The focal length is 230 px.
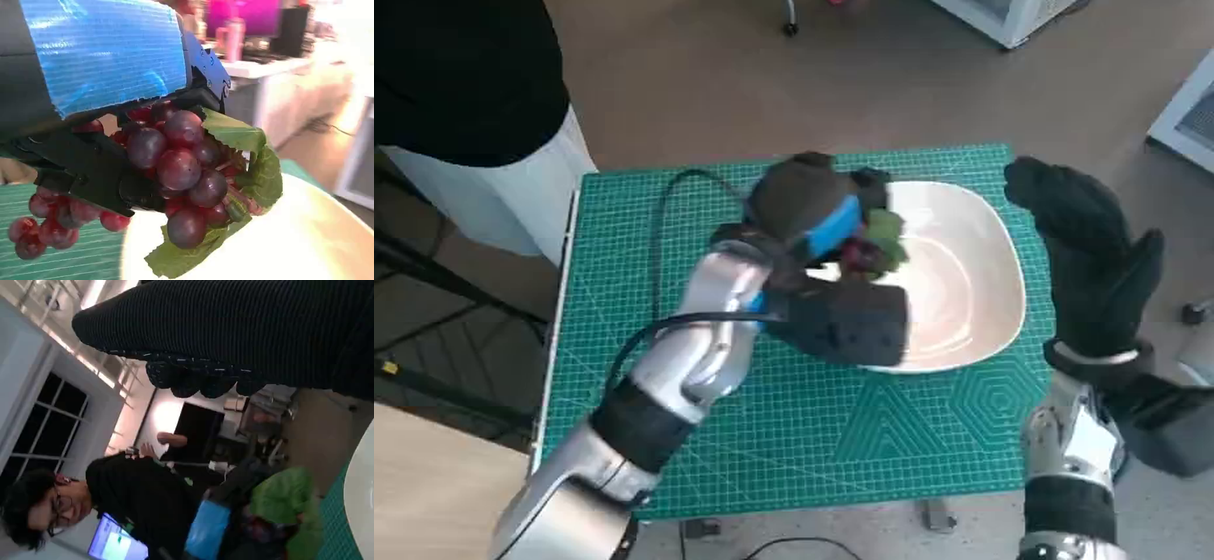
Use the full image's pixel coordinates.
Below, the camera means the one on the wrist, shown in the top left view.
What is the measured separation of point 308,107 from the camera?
2.258 m

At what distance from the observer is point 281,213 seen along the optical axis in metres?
0.303

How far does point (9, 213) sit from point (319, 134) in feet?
8.486

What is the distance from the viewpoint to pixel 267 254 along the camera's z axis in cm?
25.3

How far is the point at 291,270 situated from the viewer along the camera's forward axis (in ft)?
0.773

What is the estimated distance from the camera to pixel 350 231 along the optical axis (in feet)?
0.775

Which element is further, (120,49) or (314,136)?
(314,136)

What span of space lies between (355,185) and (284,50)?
1.033 metres

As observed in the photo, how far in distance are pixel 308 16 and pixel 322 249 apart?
1694 millimetres

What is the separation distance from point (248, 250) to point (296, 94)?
77.52 inches

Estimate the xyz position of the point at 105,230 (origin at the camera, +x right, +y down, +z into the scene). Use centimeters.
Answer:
(-10.5, 11.6, 29.7)

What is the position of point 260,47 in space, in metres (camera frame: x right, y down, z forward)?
(0.606, -0.768, 1.861)

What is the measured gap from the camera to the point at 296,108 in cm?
204.5

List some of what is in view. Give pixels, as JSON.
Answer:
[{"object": "grapes", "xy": [181, 174]}]

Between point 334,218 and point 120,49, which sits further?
point 334,218

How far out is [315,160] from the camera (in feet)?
6.042

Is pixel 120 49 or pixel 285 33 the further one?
pixel 285 33

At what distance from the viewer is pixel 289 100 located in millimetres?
1873
